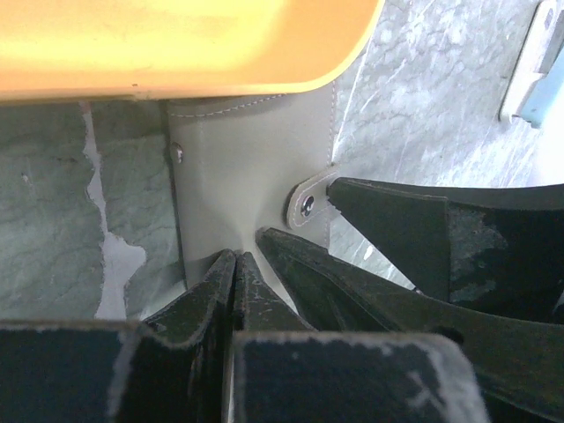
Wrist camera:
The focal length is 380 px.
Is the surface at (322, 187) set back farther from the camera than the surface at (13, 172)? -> yes
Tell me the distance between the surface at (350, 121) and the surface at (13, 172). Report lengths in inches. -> 6.0 in
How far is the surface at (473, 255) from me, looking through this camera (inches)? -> 5.6 in
